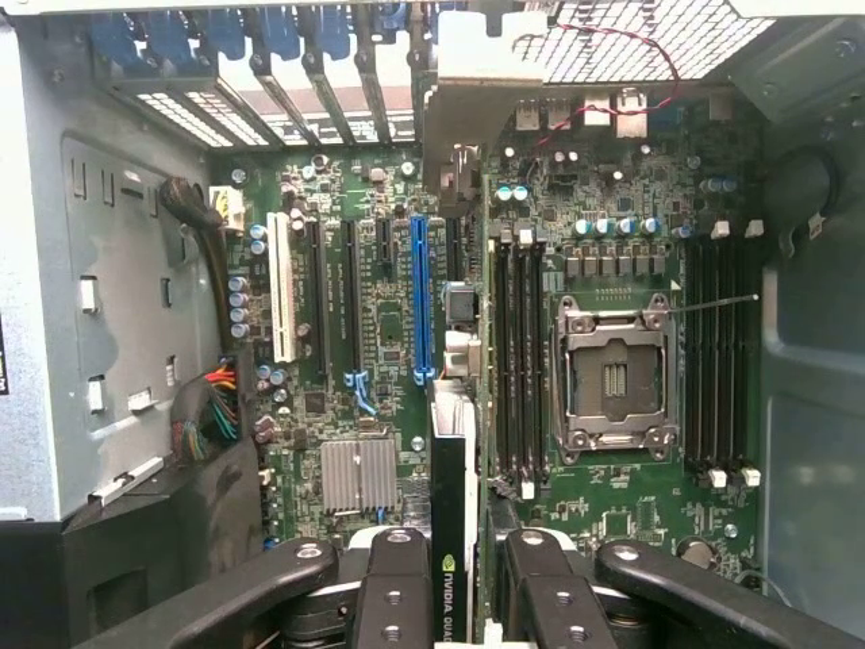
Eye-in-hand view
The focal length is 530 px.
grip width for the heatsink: 4 cm
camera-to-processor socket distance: 32 cm
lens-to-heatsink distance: 32 cm
